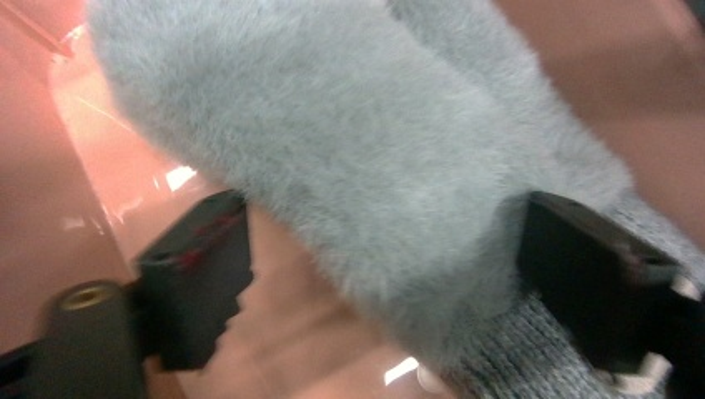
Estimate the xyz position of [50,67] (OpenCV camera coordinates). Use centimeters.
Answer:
(-13.1, -5.7, 15.5)

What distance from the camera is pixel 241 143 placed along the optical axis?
3.66 inches

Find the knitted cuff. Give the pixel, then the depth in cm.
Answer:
(532,349), 9.0 cm

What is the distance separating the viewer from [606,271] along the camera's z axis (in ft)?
0.227

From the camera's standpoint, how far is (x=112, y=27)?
0.090 m

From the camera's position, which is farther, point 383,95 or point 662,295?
point 383,95

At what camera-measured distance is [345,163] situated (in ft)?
0.313

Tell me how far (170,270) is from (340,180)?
47mm

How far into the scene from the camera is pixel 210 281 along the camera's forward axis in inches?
2.85

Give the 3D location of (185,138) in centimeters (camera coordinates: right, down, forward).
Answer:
(-4.3, -1.6, 9.3)

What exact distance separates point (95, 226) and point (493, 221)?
0.493 ft

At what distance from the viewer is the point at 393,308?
0.304 ft

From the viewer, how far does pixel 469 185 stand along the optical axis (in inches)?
3.87

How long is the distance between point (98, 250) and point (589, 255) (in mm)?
164

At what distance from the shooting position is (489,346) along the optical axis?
0.303 ft

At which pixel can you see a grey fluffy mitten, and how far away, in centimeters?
(348,157), 9.6 centimeters

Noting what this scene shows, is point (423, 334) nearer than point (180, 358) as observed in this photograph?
No

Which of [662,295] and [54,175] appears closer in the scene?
[662,295]

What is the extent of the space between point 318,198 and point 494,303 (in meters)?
0.054
